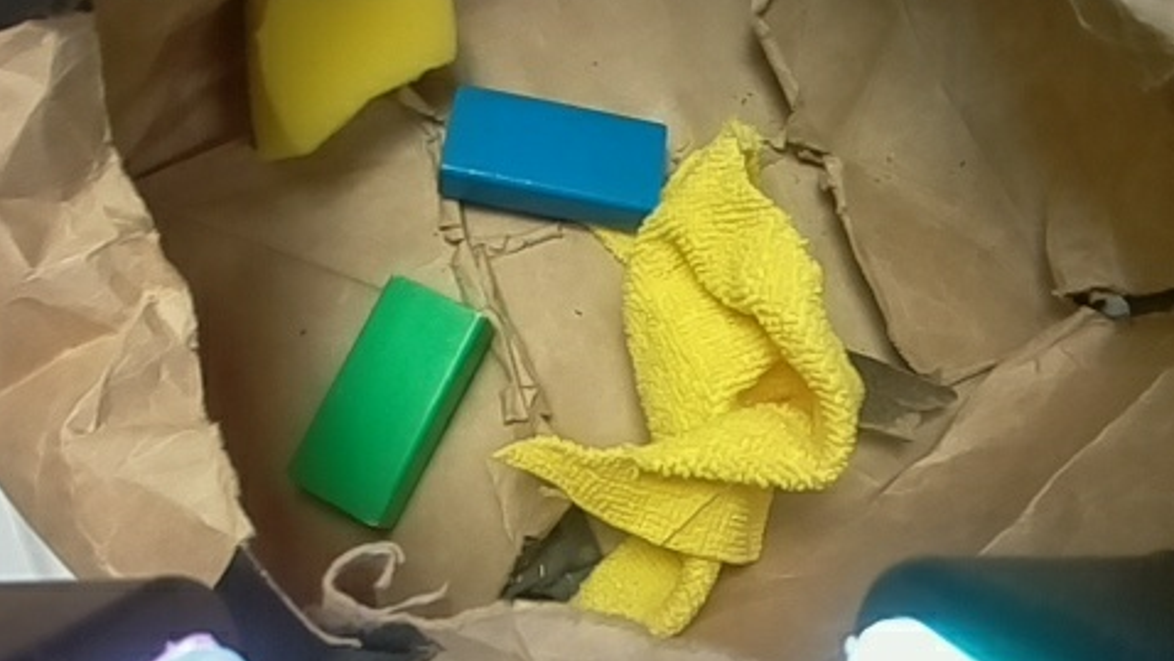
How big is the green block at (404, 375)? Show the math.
Real size ≈ 6.2 cm
Opposite edges: (336, 505), (446, 297)
Size in pixels = √((446 - 336)² + (505 - 297)²) = 235 px
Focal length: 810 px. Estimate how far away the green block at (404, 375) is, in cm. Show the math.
Distance from the camera = focal length · real size / size in pixels = 810 · 6.2 / 235 = 21.4 cm
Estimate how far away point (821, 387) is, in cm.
17.3
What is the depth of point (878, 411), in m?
0.215
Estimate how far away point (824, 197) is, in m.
0.241
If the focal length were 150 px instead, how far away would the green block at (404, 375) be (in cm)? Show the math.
Distance from the camera = focal length · real size / size in pixels = 150 · 6.2 / 235 = 4.0 cm
